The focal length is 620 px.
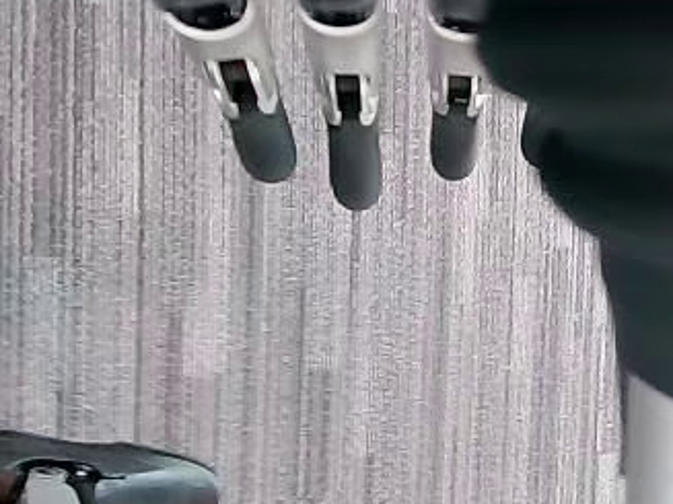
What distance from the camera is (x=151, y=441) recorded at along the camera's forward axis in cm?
60.3

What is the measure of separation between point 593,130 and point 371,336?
599mm

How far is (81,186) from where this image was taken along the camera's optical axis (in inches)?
23.40

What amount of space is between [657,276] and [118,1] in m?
0.61

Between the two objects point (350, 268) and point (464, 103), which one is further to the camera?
point (350, 268)

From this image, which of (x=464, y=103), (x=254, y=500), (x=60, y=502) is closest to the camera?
(x=464, y=103)

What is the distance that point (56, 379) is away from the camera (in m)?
0.59

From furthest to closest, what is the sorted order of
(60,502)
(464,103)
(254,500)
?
(254,500) → (60,502) → (464,103)

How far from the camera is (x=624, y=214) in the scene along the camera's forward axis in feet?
0.21

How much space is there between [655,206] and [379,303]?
0.60 m

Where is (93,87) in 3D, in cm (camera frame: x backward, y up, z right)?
(-59.8, 13.5, -19.8)

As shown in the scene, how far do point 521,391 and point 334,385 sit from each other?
0.751ft

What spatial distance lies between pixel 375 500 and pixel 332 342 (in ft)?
0.59

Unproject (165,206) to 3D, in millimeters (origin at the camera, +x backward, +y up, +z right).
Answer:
(-609, 38, -148)

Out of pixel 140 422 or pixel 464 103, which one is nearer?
pixel 464 103

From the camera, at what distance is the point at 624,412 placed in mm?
83

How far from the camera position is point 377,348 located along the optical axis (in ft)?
2.16

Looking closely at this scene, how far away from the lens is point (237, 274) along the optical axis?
0.62 metres

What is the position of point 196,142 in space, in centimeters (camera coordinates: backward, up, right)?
(-61.6, 9.6, -12.2)

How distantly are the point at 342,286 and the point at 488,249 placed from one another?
0.571 ft

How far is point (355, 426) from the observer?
650mm

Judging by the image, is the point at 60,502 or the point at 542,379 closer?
the point at 60,502

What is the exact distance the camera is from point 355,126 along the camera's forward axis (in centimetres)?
17.1
